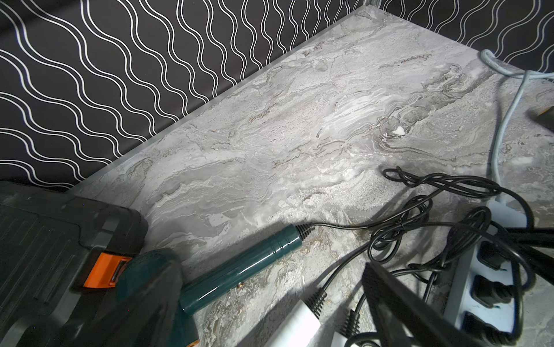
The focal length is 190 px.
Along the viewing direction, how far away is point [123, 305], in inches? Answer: about 2.7in
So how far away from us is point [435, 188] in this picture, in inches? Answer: about 12.0in
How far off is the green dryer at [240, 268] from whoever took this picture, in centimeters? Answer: about 24.9cm
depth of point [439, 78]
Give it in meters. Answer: about 0.404m
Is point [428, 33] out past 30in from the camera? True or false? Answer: false
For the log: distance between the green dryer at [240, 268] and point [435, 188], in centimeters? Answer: about 31.5cm
